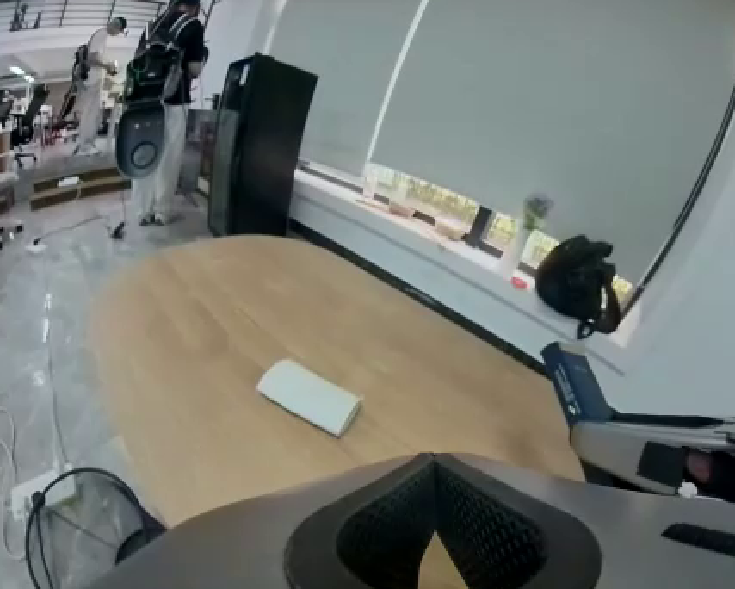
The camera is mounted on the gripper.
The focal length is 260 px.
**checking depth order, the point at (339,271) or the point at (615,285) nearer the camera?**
Checking the point at (339,271) against the point at (615,285), the one with less depth is the point at (339,271).

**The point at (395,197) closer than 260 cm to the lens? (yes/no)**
Yes.

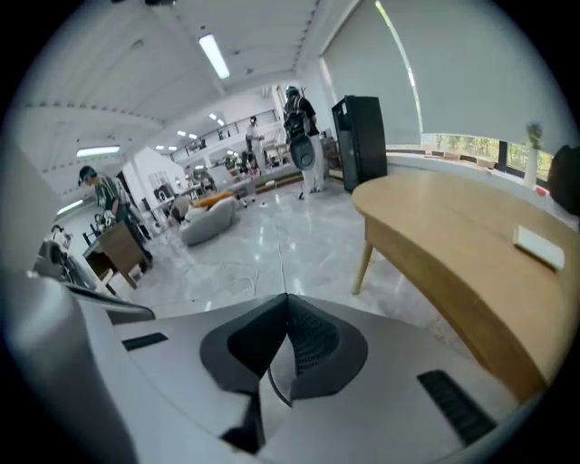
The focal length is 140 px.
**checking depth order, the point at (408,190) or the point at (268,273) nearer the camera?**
Checking the point at (408,190) against the point at (268,273), the one with less depth is the point at (408,190).

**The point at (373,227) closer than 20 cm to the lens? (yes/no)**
No.

